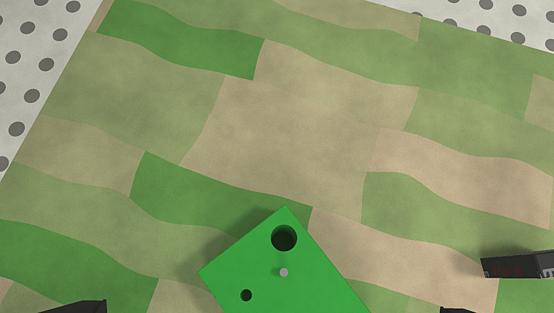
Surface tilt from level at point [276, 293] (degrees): 0
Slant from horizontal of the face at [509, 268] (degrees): 90
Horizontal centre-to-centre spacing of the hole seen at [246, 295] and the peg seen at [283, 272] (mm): 26
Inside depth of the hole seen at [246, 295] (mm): 11
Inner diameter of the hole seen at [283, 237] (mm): 17
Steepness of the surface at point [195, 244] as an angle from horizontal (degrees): 0
